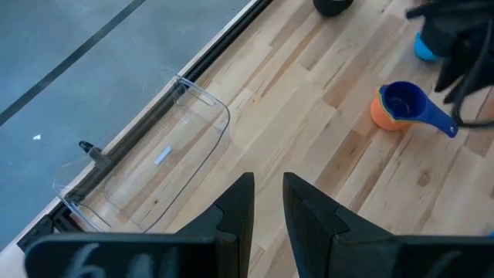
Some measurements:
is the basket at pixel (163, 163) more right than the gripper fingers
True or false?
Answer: False
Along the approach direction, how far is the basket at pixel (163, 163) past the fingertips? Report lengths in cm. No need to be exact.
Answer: Looking down the gripper's axis, the fingertips are behind the basket at pixel (163, 163) by 34 cm.
